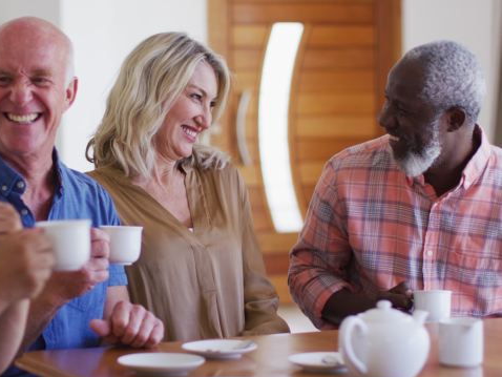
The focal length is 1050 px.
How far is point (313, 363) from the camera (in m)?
1.862
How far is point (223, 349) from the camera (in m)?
2.027
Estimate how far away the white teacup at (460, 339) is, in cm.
190.4
